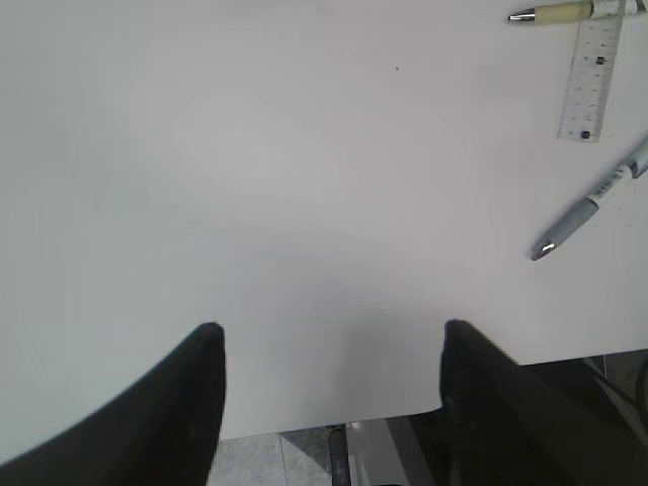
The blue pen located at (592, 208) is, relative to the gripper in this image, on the right.
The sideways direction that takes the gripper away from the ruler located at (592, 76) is left.
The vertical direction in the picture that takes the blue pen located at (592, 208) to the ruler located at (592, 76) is up.
